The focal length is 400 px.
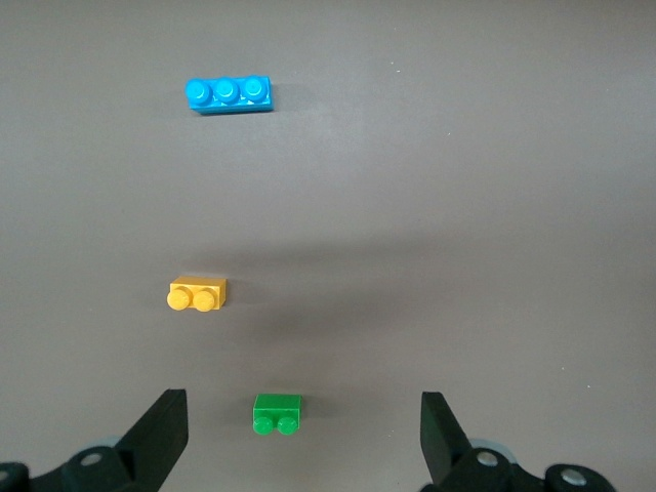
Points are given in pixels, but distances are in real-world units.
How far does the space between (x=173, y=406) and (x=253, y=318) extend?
416 mm

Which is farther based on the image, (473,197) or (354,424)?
(354,424)

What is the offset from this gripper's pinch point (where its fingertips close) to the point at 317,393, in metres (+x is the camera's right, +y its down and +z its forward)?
(-0.010, 0.144, 0.409)

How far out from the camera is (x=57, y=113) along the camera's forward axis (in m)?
0.488

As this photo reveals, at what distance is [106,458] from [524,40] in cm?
58.7

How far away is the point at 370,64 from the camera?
1.614 ft

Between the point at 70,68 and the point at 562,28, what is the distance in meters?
0.609

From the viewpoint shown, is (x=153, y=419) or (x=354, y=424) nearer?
(x=153, y=419)

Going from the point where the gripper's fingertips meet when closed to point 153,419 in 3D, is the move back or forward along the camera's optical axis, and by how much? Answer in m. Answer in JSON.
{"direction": "back", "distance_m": 0.039}

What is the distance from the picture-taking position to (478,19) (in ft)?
1.597

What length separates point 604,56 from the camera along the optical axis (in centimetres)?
50.1

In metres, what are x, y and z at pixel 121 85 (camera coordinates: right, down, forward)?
(-0.258, -0.203, 0.485)

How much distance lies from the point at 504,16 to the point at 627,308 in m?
0.436

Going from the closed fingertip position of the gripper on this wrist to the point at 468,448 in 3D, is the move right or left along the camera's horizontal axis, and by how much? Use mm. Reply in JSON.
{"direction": "right", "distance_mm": 50}

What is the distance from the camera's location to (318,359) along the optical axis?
0.564 meters

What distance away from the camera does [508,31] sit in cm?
49.1

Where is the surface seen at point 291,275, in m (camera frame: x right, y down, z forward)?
(-0.054, 0.033, 0.539)

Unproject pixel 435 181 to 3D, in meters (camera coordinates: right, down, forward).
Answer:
(0.137, -0.090, 0.523)

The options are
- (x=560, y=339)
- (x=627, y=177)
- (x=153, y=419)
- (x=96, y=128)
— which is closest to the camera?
(x=153, y=419)

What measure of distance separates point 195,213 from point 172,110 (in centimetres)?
13.1

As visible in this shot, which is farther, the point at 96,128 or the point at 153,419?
the point at 96,128

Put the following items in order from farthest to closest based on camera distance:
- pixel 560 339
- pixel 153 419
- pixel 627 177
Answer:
1. pixel 560 339
2. pixel 627 177
3. pixel 153 419

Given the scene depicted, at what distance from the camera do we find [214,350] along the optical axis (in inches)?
21.83

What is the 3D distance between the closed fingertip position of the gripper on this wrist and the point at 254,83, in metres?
0.383

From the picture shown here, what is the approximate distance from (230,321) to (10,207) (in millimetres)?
315

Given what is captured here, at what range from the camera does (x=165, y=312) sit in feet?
1.777

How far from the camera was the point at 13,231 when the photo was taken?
1.679ft
